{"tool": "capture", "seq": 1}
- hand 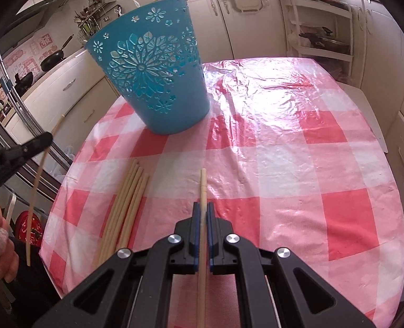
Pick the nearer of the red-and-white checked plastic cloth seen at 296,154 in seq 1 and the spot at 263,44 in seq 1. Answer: Between the red-and-white checked plastic cloth seen at 296,154 in seq 1 and the spot at 263,44 in seq 1, the lens is nearest to the red-and-white checked plastic cloth seen at 296,154 in seq 1.
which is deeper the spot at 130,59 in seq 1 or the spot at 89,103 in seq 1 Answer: Comparing how far the spot at 130,59 in seq 1 and the spot at 89,103 in seq 1 are from the camera, the farther is the spot at 89,103 in seq 1.
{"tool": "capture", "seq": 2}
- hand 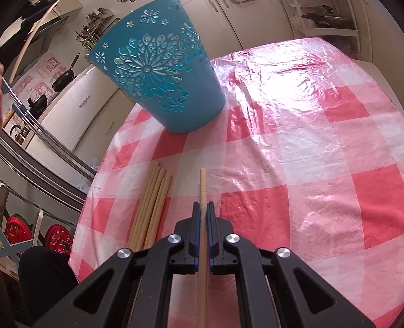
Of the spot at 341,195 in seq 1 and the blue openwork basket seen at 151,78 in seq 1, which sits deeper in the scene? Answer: From the camera's viewpoint, the farther of the spot at 341,195 in seq 1 and the blue openwork basket seen at 151,78 in seq 1 is the blue openwork basket seen at 151,78 in seq 1.
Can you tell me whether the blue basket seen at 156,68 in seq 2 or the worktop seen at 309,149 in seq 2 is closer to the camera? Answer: For the blue basket seen at 156,68 in seq 2 versus the worktop seen at 309,149 in seq 2, closer to the camera is the worktop.
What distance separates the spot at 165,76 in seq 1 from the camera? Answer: From the lens, the spot at 165,76 in seq 1 is about 15.0 cm away.
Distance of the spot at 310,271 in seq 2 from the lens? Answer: Seen from the camera, the spot at 310,271 in seq 2 lies at a depth of 4.6 cm.
